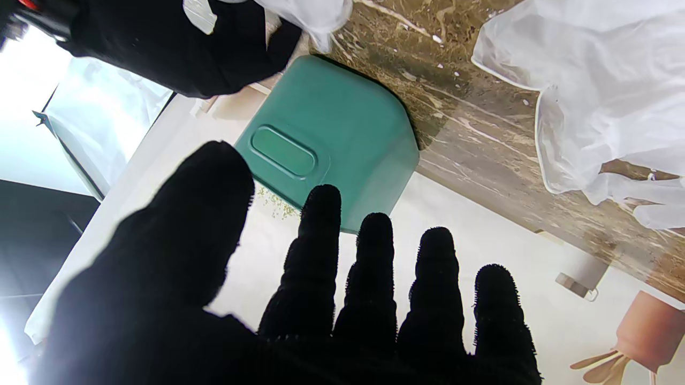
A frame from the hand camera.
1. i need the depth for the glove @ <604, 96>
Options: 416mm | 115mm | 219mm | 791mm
115mm
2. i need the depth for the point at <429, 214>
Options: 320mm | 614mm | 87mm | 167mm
614mm
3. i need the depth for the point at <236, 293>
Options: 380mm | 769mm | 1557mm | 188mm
769mm
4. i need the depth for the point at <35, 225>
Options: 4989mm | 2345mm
2345mm
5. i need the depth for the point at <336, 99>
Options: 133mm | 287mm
287mm
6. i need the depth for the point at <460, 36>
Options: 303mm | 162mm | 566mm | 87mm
162mm
